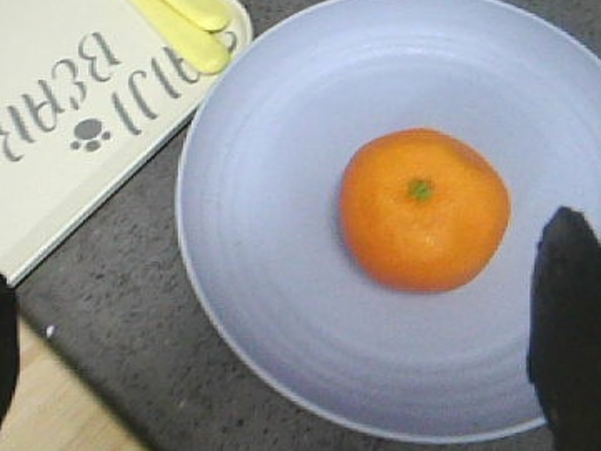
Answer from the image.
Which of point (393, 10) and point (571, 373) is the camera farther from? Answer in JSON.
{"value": "point (393, 10)"}

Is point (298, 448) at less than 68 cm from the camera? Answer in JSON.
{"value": true}

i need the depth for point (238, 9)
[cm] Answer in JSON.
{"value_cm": 42.9}

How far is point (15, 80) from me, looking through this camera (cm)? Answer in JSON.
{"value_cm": 43.5}

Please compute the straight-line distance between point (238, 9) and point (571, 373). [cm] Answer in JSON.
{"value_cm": 36.1}

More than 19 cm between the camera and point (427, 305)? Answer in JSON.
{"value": true}

